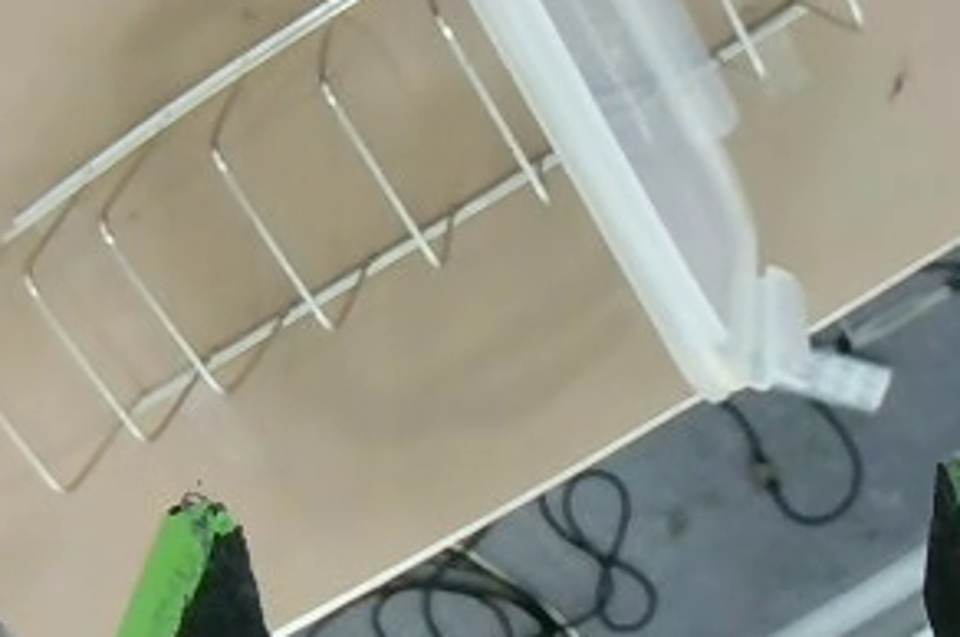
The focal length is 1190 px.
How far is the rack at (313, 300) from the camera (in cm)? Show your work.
Actual span ≈ 9.6 cm
Opposite edges: (163, 105), (296, 324)
Apparent span = √((296 − 163)² + (324 − 105)²) = 256 px
Distance from the camera = focal length × actual span ÷ apparent span = 1190 × 9.6 ÷ 256 = 44.6 cm
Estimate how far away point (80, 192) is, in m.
0.420
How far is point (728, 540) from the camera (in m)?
1.518
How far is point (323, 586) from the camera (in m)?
0.470
